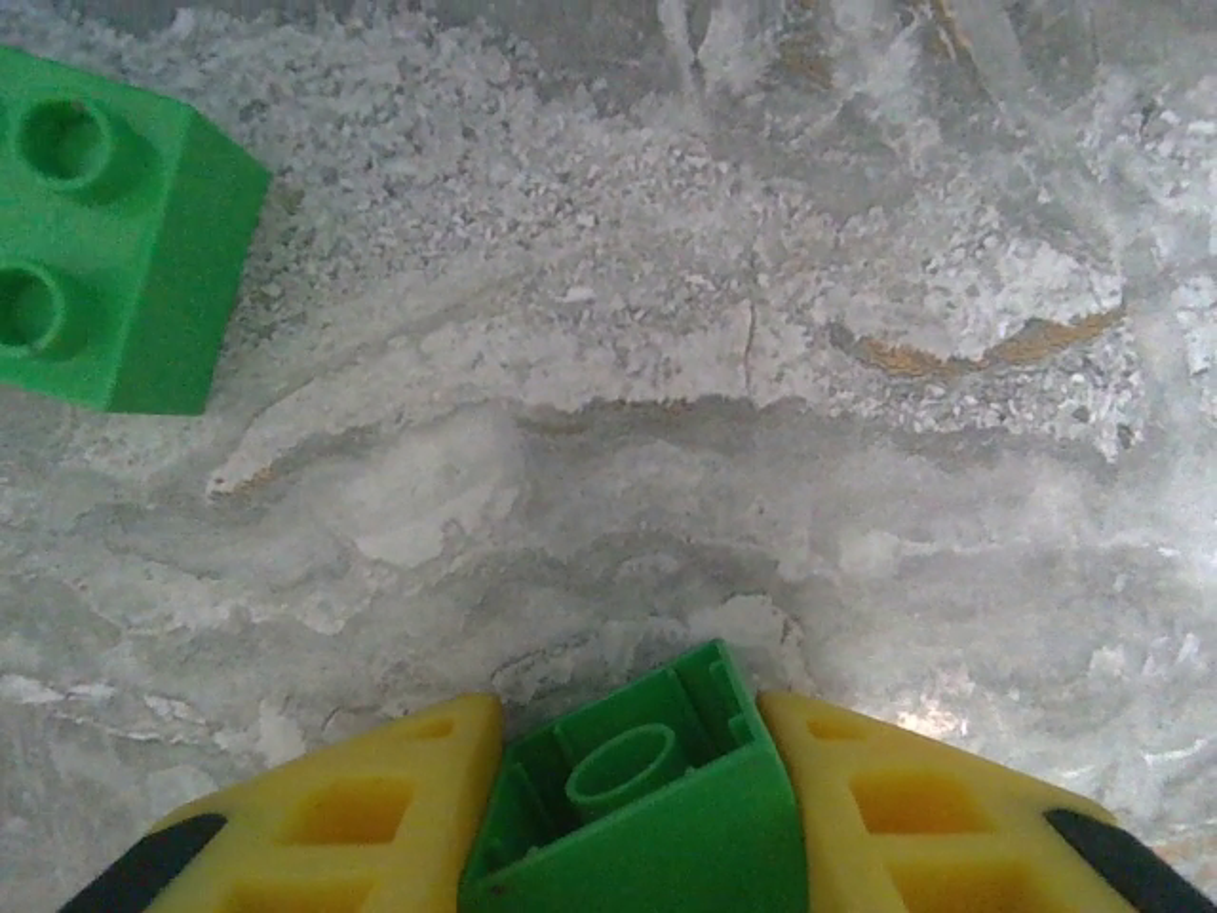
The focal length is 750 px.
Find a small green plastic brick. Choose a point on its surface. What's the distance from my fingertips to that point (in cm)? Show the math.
Where the fingertips would meet: at (628, 738), depth ≈ 9.3 cm
Small green plastic brick: at (128, 198), depth ≈ 7.2 cm
Forward = object depth - fingertip depth = 7.2 - 9.3 = -2.1 cm
Right of the fingertips ≈ -4.9 cm
Down from the fingertips ≈ -6.0 cm
Distance = √(forward² + right² + down²) = √((-2.1)² + (-4.9)² + (-6.0)²) = 8.0 cm
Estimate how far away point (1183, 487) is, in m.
0.100
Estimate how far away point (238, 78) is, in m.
0.091
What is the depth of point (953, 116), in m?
0.096
